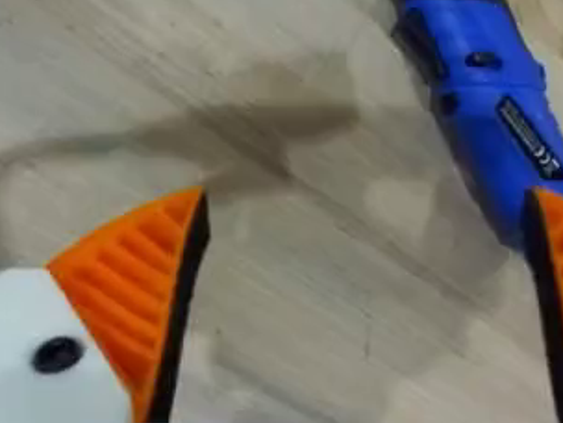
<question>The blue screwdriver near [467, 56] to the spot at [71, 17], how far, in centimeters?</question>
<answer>17.6cm</answer>
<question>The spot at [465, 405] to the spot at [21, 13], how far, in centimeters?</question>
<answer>28.9cm</answer>
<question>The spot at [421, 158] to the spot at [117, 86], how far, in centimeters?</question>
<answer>15.0cm</answer>
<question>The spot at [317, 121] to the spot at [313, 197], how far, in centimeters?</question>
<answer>3.7cm</answer>
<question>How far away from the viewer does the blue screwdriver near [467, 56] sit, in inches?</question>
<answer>11.2in</answer>
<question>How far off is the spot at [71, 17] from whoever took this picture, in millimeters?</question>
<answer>309mm</answer>
